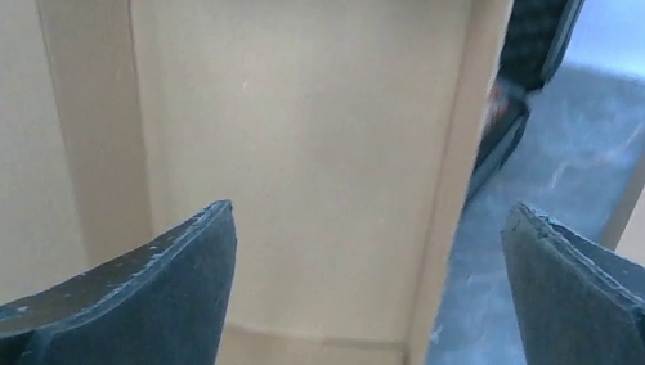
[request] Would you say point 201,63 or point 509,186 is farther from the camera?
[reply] Point 509,186.
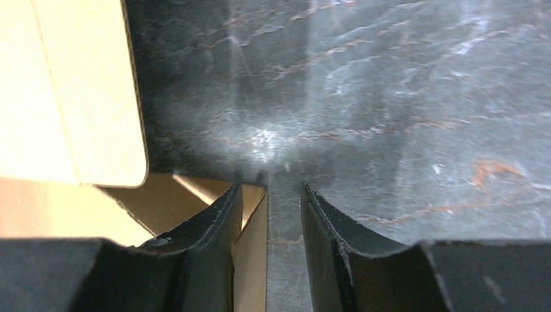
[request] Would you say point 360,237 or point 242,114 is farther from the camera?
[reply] Point 242,114.
